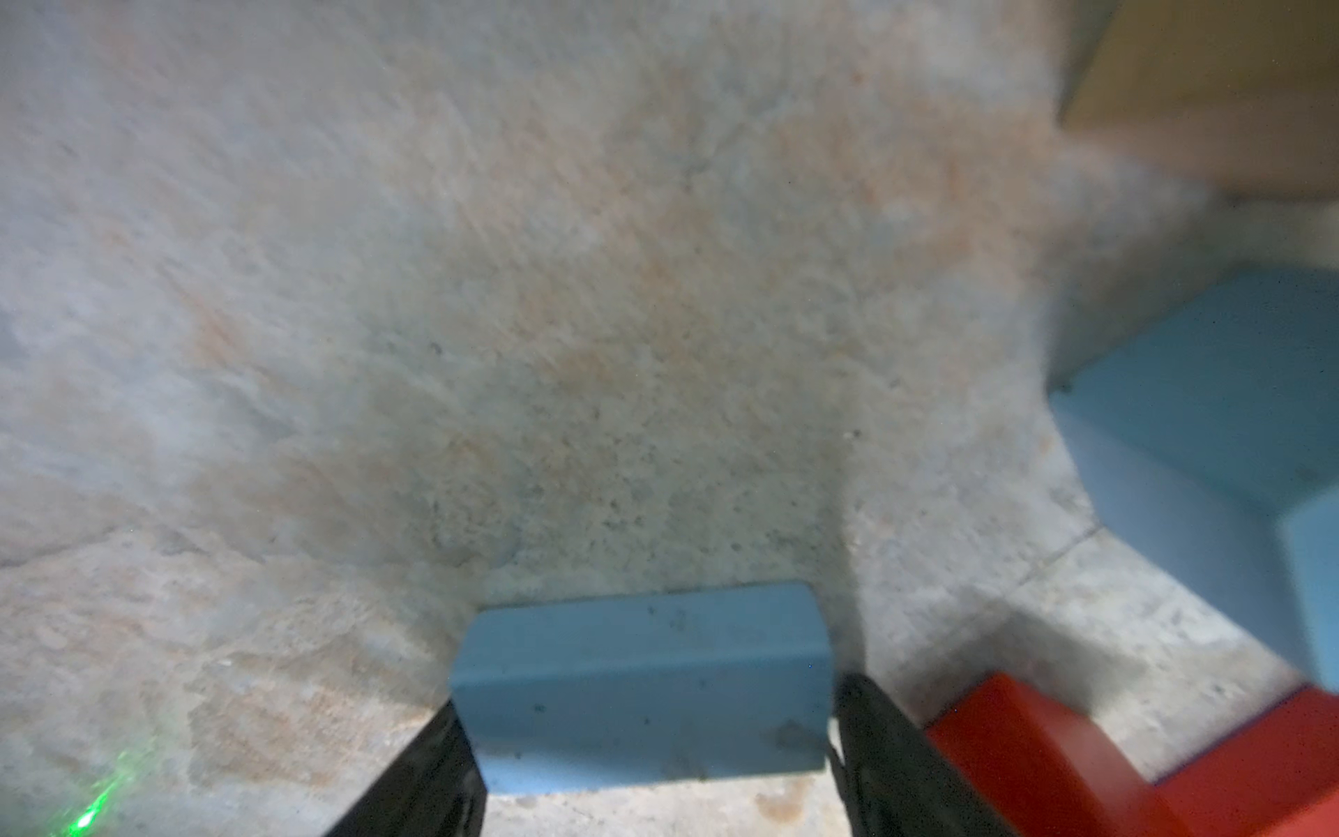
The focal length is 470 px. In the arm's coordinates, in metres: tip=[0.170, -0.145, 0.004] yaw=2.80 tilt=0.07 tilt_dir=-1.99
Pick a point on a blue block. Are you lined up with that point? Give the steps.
Blue block: pixel (630, 690)
Where the gripper would land: (661, 691)
Offset right in the picture: about -0.004 m
Offset up in the picture: about 0.019 m
Picture right, in the arm's axes = (cos(yaw), sin(yaw)) = (cos(2.80), sin(2.80)) = (-0.942, 0.335)
Picture up, in the arm's axes = (-sin(yaw), cos(yaw)) = (-0.335, -0.942)
Move = offset right * picture right + offset up * picture up = -0.004 * (-0.942, 0.335) + 0.019 * (-0.335, -0.942) = (-0.003, -0.019) m
Goal = tip + move = (0.170, -0.145) + (-0.003, -0.019) = (0.167, -0.164) m
Distance to move = sqrt((-0.003)^2 + (-0.019)^2) = 0.019 m
Lined up (within 0.02 m)? 0.019 < 0.02, so yes
